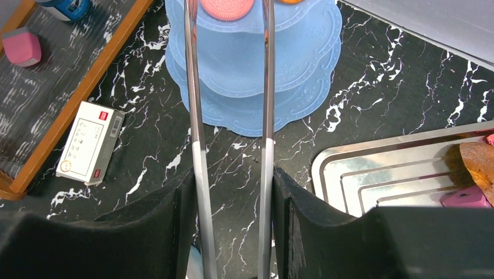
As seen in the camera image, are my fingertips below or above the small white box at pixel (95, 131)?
below
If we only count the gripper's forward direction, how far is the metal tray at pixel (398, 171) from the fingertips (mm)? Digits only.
119
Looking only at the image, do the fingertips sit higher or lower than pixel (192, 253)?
higher
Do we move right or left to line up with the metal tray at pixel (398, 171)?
right
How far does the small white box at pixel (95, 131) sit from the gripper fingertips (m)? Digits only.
0.307
